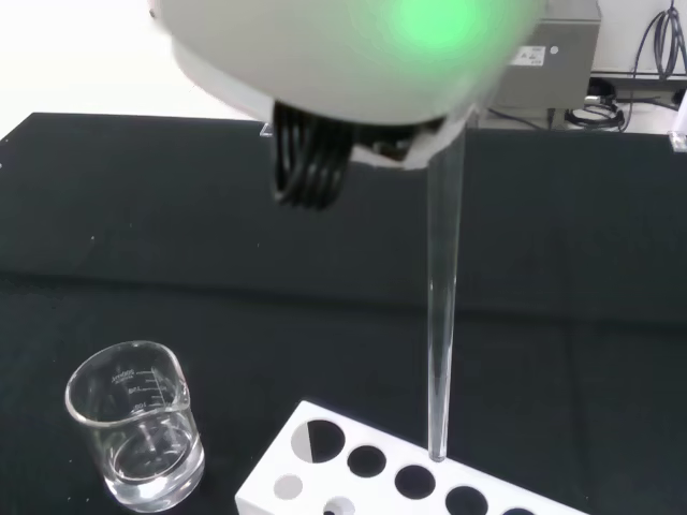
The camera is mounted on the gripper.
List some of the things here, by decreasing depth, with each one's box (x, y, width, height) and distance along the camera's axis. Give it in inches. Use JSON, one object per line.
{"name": "coiled black cable", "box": [565, 99, 60, 31], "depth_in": 93.5}
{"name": "gray metal box", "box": [494, 0, 107, 108], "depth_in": 86.1}
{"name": "glass beaker", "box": [65, 341, 139, 172], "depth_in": 17.8}
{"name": "white test tube rack", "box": [235, 401, 349, 114], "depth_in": 13.9}

